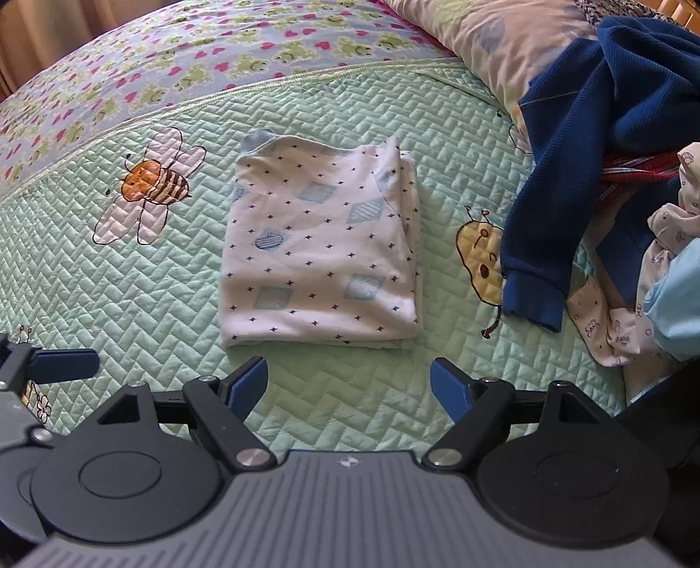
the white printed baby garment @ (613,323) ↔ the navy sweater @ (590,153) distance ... 0.18 m
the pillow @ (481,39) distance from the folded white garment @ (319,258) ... 0.40 m
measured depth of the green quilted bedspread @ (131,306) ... 0.28 m
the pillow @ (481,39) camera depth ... 0.34 m
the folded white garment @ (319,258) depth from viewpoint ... 0.28 m
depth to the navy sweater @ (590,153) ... 0.23 m
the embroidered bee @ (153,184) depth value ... 0.34 m
